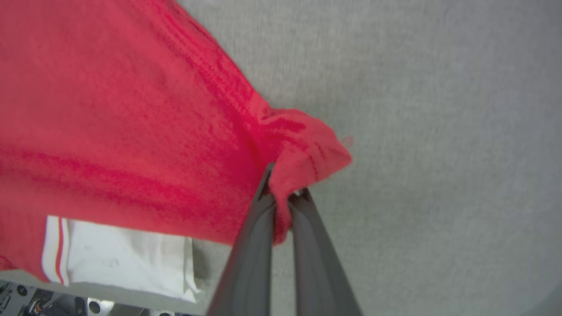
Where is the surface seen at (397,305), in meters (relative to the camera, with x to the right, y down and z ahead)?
(0.092, 0.118, 0.164)

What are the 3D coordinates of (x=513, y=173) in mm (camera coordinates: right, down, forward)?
(172, 13, 150)

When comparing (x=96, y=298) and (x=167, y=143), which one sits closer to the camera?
(x=167, y=143)

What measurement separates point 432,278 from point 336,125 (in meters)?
0.141

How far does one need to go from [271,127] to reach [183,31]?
0.085 m

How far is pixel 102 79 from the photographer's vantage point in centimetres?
14.3

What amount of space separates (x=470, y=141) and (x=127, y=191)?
24.9 cm

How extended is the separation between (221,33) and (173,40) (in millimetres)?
34

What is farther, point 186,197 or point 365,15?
point 186,197

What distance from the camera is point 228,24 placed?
0.132m

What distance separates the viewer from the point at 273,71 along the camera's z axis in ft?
0.447

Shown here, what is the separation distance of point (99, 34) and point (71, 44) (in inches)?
0.83

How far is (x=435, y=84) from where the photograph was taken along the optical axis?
142 millimetres

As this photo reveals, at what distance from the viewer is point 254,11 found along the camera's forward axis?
0.432 feet

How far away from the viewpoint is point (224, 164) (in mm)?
151

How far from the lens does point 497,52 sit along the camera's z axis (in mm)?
143

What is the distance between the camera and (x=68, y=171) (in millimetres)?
154

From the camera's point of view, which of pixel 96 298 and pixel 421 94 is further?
pixel 96 298

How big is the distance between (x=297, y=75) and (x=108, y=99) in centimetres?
13.1

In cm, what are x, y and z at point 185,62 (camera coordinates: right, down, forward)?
(-6.2, -6.2, 14.1)

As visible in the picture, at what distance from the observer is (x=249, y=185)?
152mm
